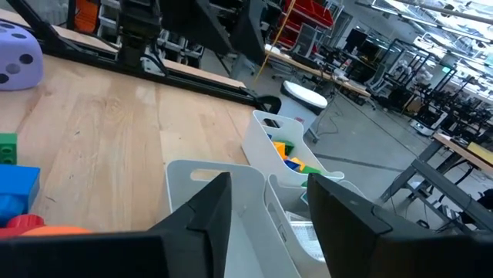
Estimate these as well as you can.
Which is in closer range of the fingertips, the green block at x=8, y=137 or the blue block at x=19, y=177?
A. the green block
B. the blue block
Answer: B
